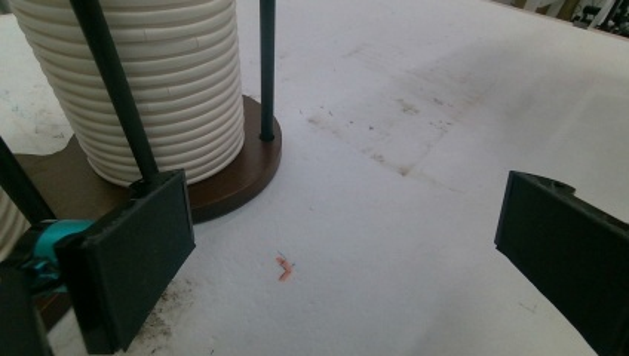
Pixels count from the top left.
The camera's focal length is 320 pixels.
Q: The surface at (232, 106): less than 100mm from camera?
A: no
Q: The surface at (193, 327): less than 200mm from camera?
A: yes
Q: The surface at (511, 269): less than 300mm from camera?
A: yes
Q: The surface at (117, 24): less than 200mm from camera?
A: yes
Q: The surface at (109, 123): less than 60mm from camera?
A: no
